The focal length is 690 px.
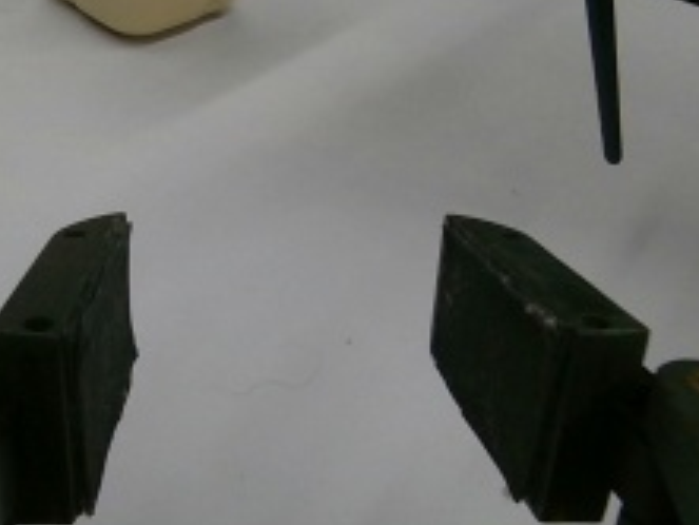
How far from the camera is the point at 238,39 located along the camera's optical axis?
1.124 ft

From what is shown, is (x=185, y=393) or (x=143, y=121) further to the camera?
(x=143, y=121)

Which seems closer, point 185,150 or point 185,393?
point 185,393

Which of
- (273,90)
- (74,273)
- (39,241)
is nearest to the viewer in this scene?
(74,273)

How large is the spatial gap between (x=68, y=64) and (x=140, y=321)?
0.154m

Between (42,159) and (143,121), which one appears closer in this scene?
(42,159)

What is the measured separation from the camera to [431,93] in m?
0.343

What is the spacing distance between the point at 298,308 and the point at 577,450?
0.503ft

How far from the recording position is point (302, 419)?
0.197 meters

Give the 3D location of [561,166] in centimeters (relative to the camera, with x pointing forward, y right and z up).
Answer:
(32.1, 9.1, 4.2)

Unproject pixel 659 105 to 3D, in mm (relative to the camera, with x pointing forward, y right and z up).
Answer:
(381, 156, 80)

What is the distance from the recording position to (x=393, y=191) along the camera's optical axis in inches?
11.09

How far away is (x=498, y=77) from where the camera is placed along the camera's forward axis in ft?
1.211

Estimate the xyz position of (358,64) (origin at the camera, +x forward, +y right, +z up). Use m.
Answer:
(0.349, 0.003, 0.099)

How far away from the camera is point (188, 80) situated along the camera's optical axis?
307mm

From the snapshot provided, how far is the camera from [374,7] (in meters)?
0.400

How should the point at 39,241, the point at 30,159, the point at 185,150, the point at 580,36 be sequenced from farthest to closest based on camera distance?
the point at 580,36
the point at 185,150
the point at 30,159
the point at 39,241

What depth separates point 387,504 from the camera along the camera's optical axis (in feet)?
0.607

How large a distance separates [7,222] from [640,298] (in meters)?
0.228

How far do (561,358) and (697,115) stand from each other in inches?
13.96

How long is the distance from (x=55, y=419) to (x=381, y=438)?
13.4 centimetres

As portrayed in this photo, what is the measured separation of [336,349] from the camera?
0.218 metres

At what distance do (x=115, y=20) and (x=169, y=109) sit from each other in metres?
0.060
